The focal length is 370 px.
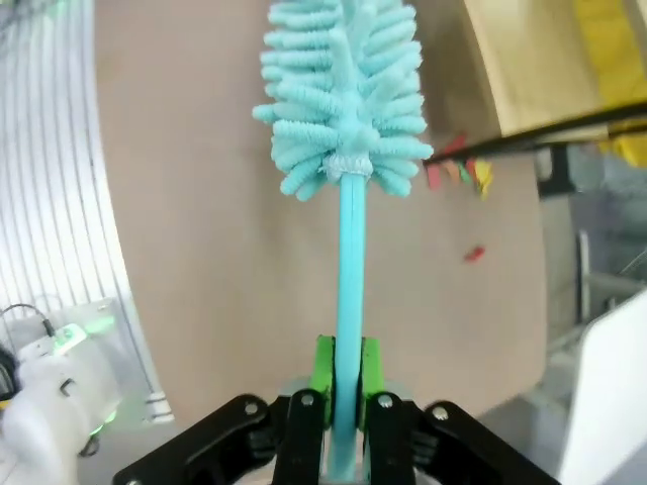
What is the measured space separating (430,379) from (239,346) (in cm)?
25.1

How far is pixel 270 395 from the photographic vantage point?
0.439m

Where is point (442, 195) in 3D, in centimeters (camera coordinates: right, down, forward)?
(15.7, -7.1, 43.6)

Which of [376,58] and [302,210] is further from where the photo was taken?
[302,210]

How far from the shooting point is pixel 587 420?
1.473 feet

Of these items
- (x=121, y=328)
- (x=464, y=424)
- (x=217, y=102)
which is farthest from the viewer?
(x=121, y=328)

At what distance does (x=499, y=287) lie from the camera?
0.452 m

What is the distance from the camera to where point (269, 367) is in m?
0.436

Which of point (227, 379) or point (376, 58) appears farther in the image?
point (227, 379)

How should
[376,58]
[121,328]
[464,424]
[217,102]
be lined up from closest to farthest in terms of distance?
[464,424]
[376,58]
[217,102]
[121,328]

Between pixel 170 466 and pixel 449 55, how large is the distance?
51.5 cm

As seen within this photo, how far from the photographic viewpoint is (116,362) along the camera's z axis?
1.648 feet

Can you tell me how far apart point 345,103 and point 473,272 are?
37.6 cm

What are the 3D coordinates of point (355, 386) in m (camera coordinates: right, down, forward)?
(0.015, 0.050, 0.132)

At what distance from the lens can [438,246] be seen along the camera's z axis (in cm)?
44.1

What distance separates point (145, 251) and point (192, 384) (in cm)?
17.6

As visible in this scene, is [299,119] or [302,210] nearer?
[299,119]

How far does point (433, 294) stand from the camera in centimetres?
44.5

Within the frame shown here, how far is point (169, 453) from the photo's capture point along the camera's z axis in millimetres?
88

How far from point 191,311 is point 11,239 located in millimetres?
389

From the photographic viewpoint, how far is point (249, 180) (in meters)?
0.418

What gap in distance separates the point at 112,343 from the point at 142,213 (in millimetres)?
239

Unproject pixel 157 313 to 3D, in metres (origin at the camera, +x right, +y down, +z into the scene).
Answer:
(-0.193, 0.074, 0.420)
